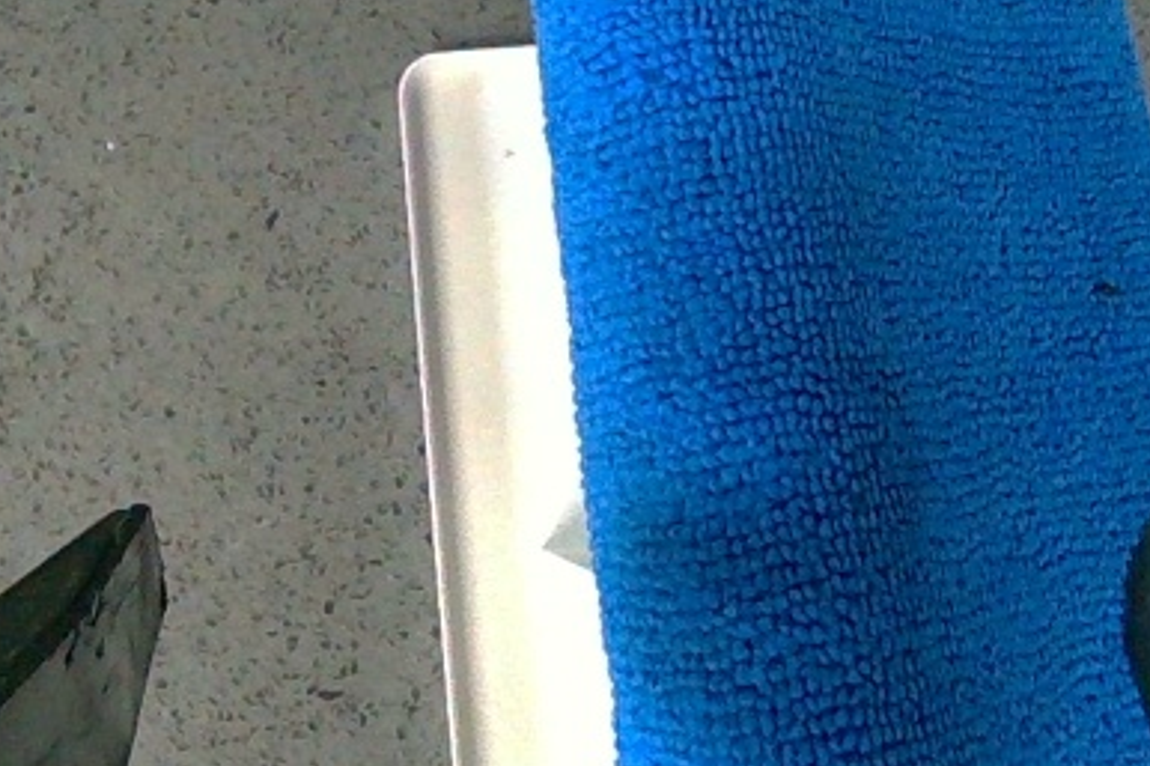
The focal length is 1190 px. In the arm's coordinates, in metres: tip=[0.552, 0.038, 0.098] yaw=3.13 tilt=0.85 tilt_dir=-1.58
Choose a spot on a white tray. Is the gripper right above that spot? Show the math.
White tray: pixel (528, 687)
Where the gripper would land: (607, 584)
Gap right in the image ≈ -0.005 m
Gap up in the image ≈ -0.007 m
Image right, in the arm's axes = (cos(yaw), sin(yaw)) = (cos(3.13), sin(3.13)) = (-1.000, 0.012)
Image up, in the arm's axes = (-sin(yaw), cos(yaw)) = (-0.012, -1.000)
Move = gap right × image right + gap up × image up = -0.005 × (-1.000, 0.012) + (-0.007) × (-0.012, -1.000) = (0.005, 0.007) m
Target = tip + move = (0.552, 0.038) + (0.005, 0.007) = (0.557, 0.045) m
Length of the move = √(0.005² + 0.007²) = 0.009 m
Lined up (within 0.02 m)? 0.009 < 0.02, so yes
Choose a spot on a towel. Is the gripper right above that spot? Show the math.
Towel: pixel (892, 365)
Where the gripper would land: (607, 584)
Gap right in the image ≈ 0.031 m
Gap up in the image ≈ 0.024 m
Image right, in the arm's axes = (cos(yaw), sin(yaw)) = (cos(3.13), sin(3.13)) = (-1.000, 0.012)
Image up, in the arm's axes = (-sin(yaw), cos(yaw)) = (-0.012, -1.000)
Move = gap right × image right + gap up × image up = 0.031 × (-1.000, 0.012) + 0.024 × (-0.012, -1.000) = (-0.031, -0.024) m
Target = tip + move = (0.552, 0.038) + (-0.031, -0.024) = (0.521, 0.014) m
Length of the move = √((-0.031)² + (-0.024)²) = 0.039 m
Lined up (within 0.02 m)? 0.039 ≥ 0.02, so no
